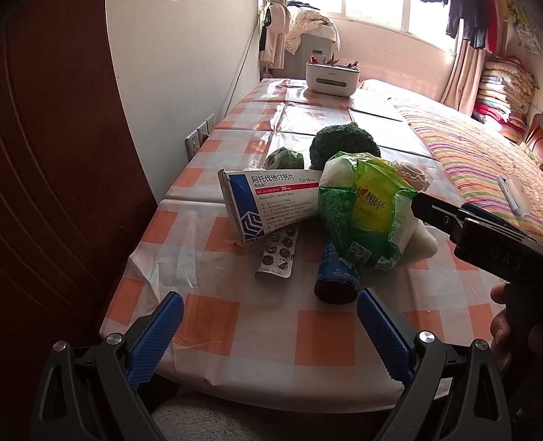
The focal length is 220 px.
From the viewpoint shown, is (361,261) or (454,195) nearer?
(361,261)

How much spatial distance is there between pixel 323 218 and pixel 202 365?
0.595ft

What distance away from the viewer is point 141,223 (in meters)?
0.285

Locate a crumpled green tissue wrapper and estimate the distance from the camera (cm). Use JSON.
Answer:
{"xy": [365, 207], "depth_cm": 18.8}

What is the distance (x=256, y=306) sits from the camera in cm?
20.4

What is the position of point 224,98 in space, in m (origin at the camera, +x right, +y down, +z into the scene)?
(-0.219, -0.583, 0.933)

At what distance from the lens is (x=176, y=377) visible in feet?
0.498

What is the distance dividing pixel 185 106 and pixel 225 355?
2.382 feet

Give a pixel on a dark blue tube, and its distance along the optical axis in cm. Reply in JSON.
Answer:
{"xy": [337, 272], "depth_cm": 18.5}

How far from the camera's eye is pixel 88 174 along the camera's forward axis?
0.597 ft

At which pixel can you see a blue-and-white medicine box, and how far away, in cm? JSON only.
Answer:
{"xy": [266, 200], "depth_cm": 23.0}

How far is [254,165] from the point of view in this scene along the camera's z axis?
374 millimetres

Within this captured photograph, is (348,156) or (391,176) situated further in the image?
(348,156)

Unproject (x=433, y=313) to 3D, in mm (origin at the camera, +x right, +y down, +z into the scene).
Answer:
(184, 103, 188)

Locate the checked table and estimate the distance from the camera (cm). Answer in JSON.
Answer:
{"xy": [233, 332], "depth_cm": 18.5}

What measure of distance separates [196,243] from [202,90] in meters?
0.721

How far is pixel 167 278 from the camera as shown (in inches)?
8.65

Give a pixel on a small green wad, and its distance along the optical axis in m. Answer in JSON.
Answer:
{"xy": [283, 158], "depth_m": 0.287}

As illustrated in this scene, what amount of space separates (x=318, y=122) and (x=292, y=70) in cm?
168.5

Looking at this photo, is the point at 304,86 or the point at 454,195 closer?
the point at 454,195

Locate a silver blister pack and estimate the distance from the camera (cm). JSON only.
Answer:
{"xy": [279, 255], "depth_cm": 22.8}

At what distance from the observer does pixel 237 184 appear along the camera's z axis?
8.68 inches

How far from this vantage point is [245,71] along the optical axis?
1.110 meters
